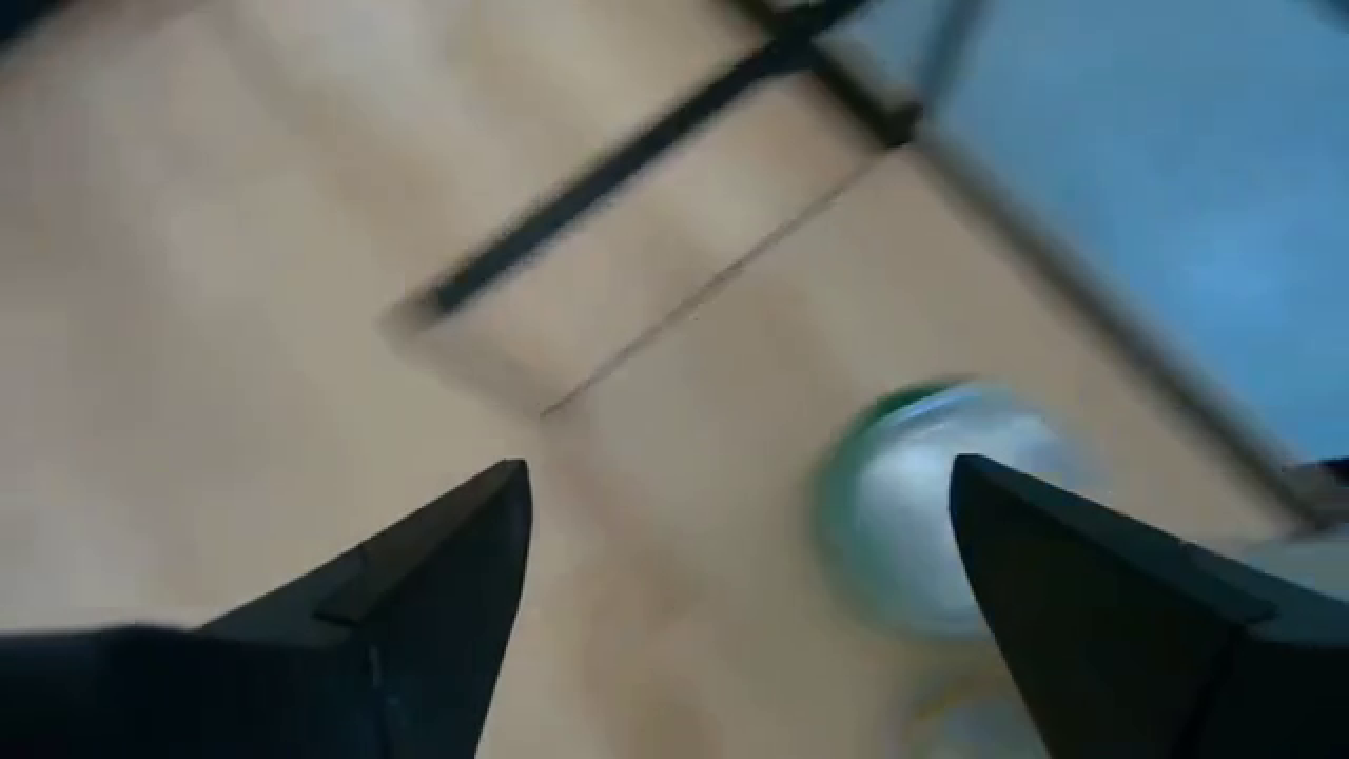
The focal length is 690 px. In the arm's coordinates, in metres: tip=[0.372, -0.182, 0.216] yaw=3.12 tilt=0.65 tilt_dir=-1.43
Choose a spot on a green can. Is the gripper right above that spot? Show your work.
Green can: pixel (926, 507)
Spot straight below the gripper: (749, 549)
Error right in the image ≈ 0.069 m
Error up in the image ≈ 0.015 m
Image right, in the arm's axes = (cos(yaw), sin(yaw)) = (cos(3.12), sin(3.12)) = (-1.000, 0.022)
Image up, in the arm's axes = (-sin(yaw), cos(yaw)) = (-0.022, -1.000)
Move = error right × image right + error up × image up = 0.069 × (-1.000, 0.022) + 0.015 × (-0.022, -1.000) = (-0.069, -0.013) m
Goal = tip + move = (0.372, -0.182) + (-0.069, -0.013) = (0.303, -0.195) m
Length of the move = √((-0.069)² + (-0.013)²) = 0.070 m
Lined up (within 0.02 m)? 0.070 ≥ 0.02, so no
